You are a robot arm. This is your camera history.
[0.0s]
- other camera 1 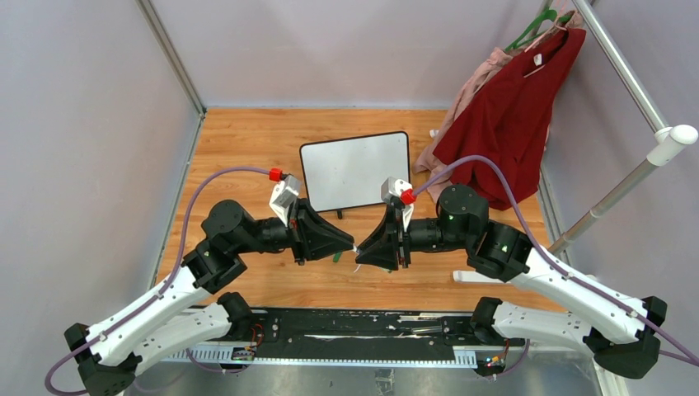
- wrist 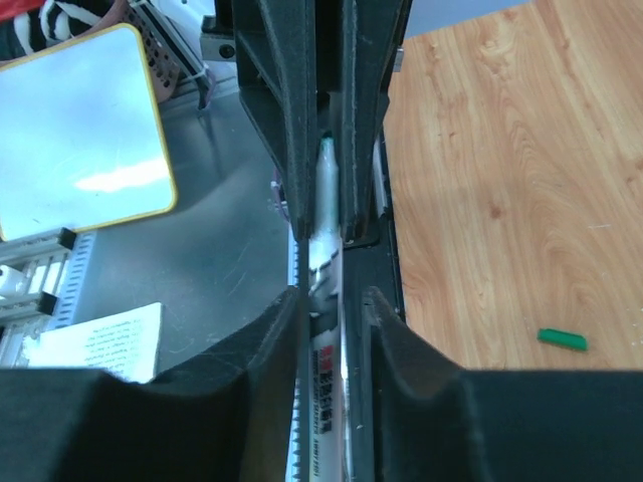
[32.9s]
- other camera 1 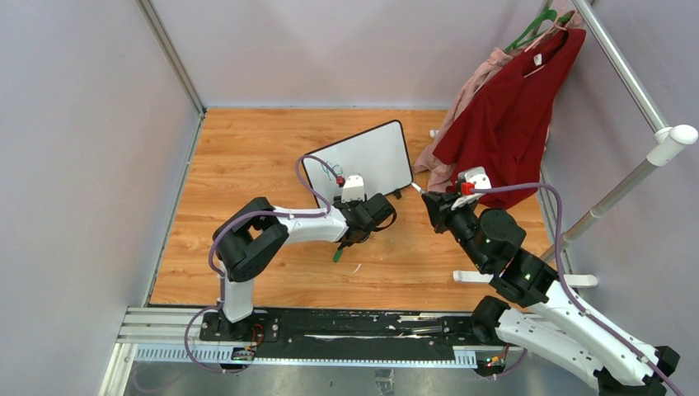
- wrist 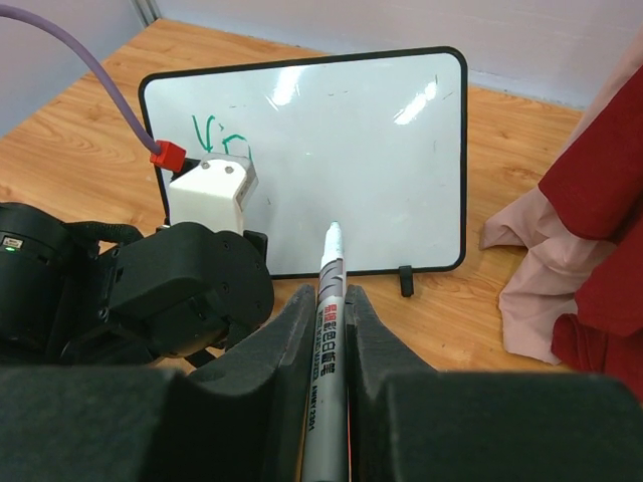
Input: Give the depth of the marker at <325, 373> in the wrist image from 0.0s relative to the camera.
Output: 132 mm
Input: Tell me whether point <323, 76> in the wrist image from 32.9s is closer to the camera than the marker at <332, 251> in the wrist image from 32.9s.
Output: no
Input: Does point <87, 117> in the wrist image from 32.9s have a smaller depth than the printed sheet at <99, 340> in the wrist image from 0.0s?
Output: no
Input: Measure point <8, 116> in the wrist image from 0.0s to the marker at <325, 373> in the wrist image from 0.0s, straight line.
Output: 794 mm
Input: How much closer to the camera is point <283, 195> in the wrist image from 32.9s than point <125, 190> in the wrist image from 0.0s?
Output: 249 mm
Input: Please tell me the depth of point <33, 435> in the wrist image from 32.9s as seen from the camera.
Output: 32 mm
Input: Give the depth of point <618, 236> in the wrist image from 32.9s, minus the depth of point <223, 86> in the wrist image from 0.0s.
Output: -465 mm
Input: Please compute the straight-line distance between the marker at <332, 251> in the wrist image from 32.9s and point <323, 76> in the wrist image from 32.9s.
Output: 253 mm
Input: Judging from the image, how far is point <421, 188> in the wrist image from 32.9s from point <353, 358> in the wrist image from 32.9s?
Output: 330 mm
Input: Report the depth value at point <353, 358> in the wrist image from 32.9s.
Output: 91 mm
